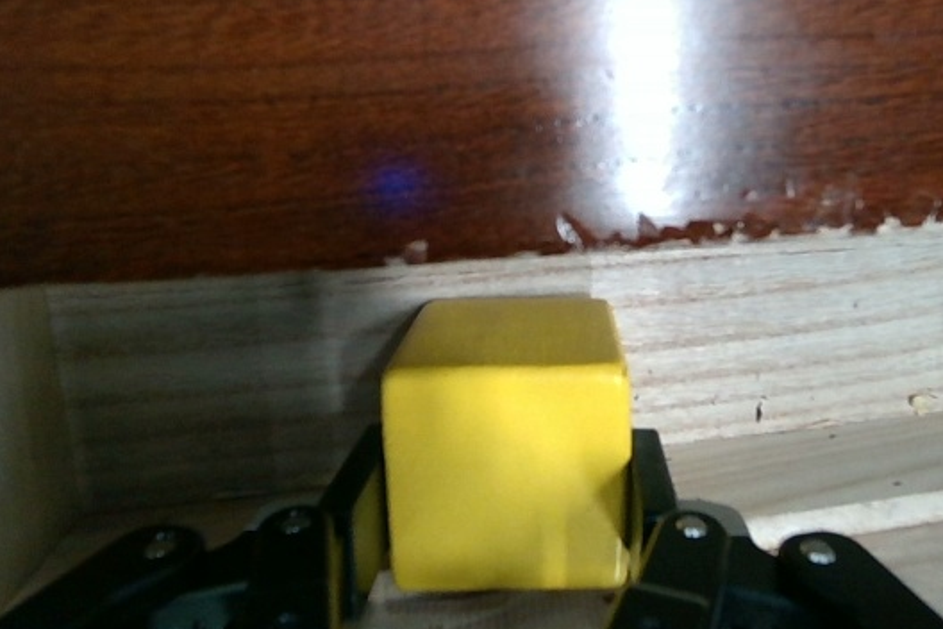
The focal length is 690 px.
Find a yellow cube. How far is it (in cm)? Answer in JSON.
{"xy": [508, 444], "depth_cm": 13.6}
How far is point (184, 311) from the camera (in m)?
0.176
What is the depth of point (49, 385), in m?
0.168
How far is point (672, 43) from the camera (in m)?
0.095
